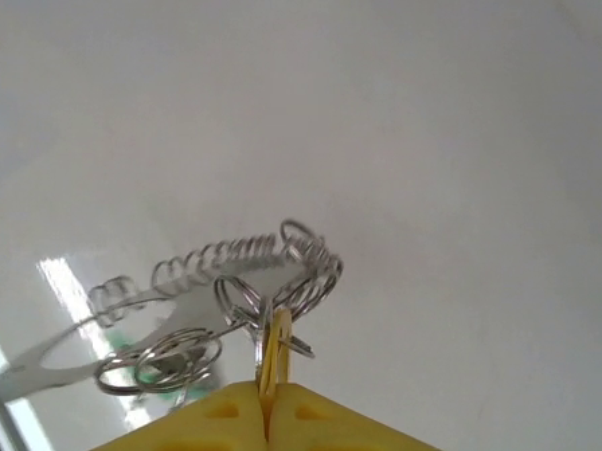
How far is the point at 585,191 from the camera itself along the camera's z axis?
31.7cm

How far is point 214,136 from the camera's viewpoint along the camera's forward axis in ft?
1.10

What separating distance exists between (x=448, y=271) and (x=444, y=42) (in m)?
0.14

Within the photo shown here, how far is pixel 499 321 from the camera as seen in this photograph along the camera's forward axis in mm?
310

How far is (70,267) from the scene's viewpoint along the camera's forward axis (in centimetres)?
33.0

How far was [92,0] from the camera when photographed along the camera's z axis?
1.158 ft

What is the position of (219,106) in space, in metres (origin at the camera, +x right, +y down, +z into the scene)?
(-0.053, -0.077, 0.337)

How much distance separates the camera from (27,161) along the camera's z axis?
1.119 ft

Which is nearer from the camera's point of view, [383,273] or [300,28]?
[383,273]

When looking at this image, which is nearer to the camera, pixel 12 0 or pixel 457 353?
pixel 457 353

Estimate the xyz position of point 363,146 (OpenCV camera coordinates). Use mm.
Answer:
(38, -48, 328)

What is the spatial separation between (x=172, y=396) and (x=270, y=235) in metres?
0.12

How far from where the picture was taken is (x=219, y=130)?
33.5 cm

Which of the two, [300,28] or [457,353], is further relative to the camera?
[300,28]

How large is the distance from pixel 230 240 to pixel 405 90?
0.14 meters

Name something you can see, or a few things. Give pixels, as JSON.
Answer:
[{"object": "key", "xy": [261, 351]}, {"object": "keyring", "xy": [238, 253]}]

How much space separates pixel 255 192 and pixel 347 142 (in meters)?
0.06

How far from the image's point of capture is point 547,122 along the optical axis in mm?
323
